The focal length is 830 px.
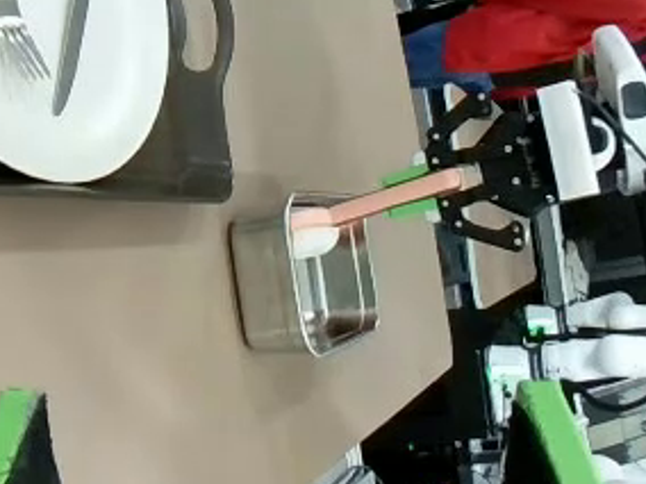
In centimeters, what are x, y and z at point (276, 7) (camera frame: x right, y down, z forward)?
(-4.4, -22.9, 78.5)

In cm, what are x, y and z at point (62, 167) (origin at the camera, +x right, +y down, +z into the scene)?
(-13.6, -3.8, 41.7)

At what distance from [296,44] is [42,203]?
0.45 metres

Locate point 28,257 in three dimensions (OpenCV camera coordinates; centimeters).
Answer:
(-15.5, 1.0, 41.7)

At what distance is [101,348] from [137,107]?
148mm

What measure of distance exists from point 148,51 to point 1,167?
149mm

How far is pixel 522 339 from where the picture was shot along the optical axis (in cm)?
237.6

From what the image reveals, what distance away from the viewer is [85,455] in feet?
1.43

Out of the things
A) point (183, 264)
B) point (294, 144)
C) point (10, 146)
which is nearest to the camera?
point (10, 146)

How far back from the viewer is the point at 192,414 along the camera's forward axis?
1.781 ft

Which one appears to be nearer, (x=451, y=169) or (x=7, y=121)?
(x=7, y=121)

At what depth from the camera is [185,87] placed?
58.1 cm

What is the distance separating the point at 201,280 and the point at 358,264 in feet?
0.70

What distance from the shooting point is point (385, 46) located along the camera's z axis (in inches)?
45.68

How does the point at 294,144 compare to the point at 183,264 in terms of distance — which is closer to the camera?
the point at 183,264

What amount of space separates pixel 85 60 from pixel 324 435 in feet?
1.39

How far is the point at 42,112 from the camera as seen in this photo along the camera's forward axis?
1.376 ft

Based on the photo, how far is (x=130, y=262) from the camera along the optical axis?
50.5 cm

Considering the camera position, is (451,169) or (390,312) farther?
(390,312)

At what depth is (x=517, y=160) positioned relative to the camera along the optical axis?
598mm

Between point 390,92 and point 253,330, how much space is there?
60.5cm

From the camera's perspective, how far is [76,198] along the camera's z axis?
18.10 inches

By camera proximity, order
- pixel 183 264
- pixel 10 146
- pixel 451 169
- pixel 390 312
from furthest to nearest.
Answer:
pixel 390 312
pixel 451 169
pixel 183 264
pixel 10 146
